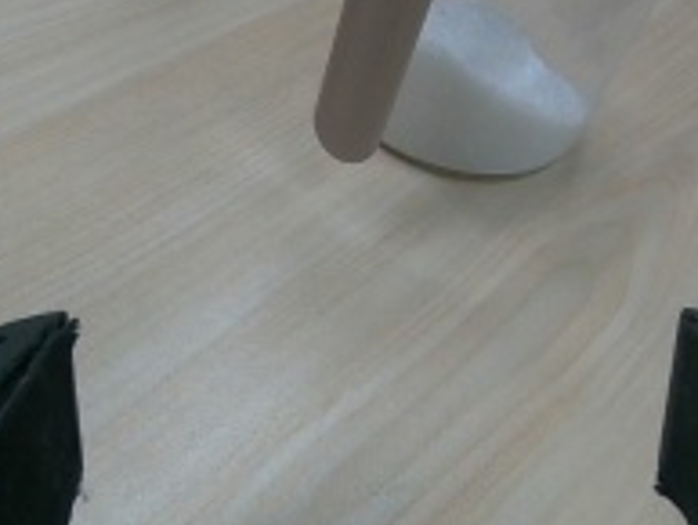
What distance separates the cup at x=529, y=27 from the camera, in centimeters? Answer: 19.2 centimeters
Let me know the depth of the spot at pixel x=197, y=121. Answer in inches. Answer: 8.6 inches
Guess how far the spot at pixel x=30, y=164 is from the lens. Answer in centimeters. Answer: 19.5 centimeters
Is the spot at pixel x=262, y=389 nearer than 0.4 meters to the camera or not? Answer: Yes
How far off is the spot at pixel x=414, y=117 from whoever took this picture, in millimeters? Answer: 211 millimeters
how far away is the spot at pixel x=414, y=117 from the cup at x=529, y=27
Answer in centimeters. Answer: 3.7 centimeters
